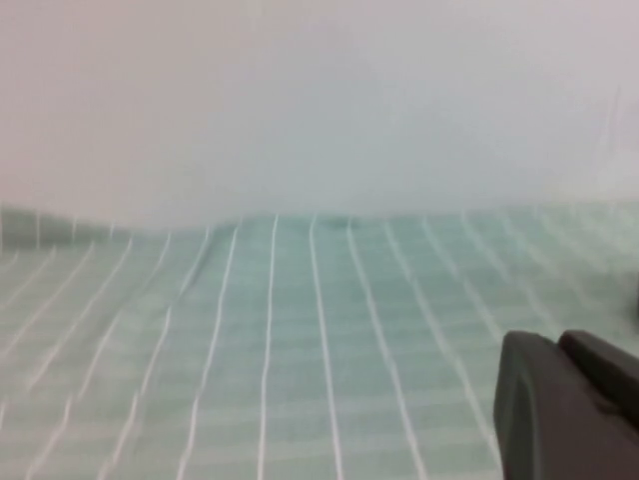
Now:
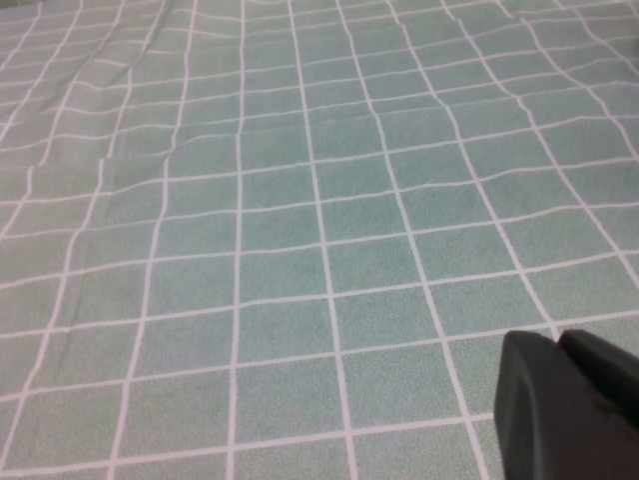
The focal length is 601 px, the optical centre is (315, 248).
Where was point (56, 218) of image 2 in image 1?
[86, 455]
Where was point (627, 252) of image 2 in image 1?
out of view
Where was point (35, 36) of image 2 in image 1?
[84, 273]
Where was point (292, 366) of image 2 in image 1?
out of view
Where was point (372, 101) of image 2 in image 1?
[388, 351]
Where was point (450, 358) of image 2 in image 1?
out of view
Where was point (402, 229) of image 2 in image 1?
out of view
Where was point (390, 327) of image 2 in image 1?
out of view
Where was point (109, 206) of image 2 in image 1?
[138, 445]
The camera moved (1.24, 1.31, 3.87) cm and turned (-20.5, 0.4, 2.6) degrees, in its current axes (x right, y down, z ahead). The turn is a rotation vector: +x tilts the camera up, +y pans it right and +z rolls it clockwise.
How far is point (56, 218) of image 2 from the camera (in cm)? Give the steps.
In image 1: (86, 455)
Lens distortion: small
With the camera's turn undone = (86, 455) rotated by (20.5, -0.4, -2.6) degrees = (99, 242)
Parallax in x = 99 - 56 = 43 px
Pixels from centre = 99 - 315 = -216 px
Depth = (focal length * move right - pixels from centre * move ahead) / parallax = (601 * 1.24 - (-216) * 3.87) / 43 = (745.24 - (-835.92)) / 43 = 1581.16 / 43 = 36.8 cm
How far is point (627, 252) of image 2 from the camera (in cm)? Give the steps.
In image 1: out of view, so can't triangulate
Depth by eye: about 29.9 cm
